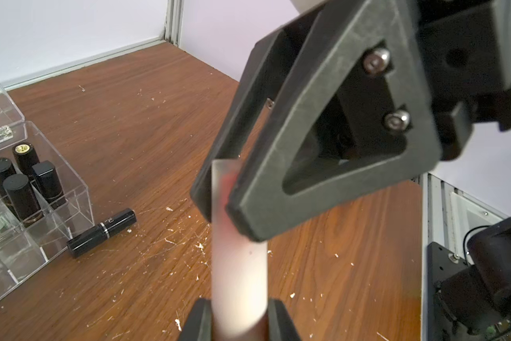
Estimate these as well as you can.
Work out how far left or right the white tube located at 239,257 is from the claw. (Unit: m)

0.001 m to the right.

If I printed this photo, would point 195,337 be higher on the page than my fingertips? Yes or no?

No.

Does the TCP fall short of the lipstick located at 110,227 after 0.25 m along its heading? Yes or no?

No.

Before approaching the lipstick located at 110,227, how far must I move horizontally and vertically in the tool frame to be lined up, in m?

0.148 m to the left / 0.127 m down.

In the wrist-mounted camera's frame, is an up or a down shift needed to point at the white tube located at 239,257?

Up.

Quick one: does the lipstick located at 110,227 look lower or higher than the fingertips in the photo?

Higher.

